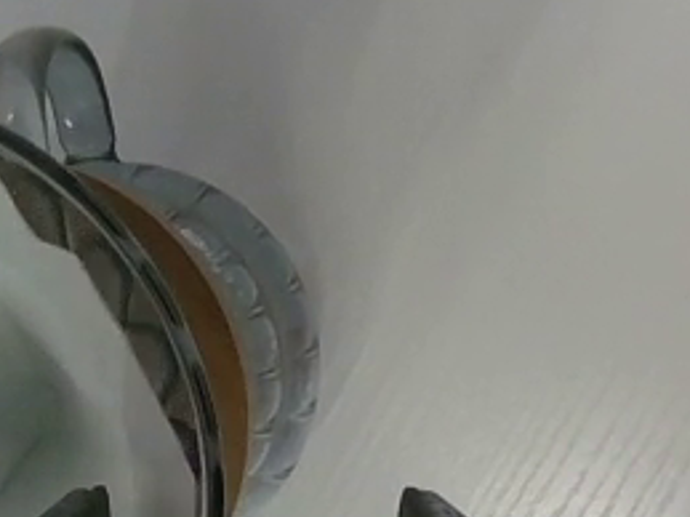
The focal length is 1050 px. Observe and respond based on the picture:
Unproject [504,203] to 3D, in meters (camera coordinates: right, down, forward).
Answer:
(0.043, -0.014, 0.292)

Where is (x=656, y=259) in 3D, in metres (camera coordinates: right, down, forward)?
(0.084, 0.001, 0.291)

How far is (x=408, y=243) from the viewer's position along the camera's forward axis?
0.293 meters

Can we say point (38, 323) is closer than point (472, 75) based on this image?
Yes

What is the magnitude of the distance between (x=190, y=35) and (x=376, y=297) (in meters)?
0.089

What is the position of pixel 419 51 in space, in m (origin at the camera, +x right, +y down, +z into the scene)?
(0.019, -0.055, 0.293)

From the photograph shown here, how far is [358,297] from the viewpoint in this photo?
0.294m

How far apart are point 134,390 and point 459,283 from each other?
0.542ft

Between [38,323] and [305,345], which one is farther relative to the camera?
[305,345]

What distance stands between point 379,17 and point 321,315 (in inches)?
3.23

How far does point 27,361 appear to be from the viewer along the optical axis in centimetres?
15.3

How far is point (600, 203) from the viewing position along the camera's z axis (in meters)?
0.291

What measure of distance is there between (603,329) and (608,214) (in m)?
0.031

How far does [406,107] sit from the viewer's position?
293 millimetres

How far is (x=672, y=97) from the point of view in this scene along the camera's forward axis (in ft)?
0.953

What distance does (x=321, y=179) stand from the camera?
0.294m

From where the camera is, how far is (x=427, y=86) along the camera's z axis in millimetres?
293

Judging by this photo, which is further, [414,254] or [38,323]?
[414,254]

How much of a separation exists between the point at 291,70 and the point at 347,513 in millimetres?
125

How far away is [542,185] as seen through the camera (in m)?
0.292
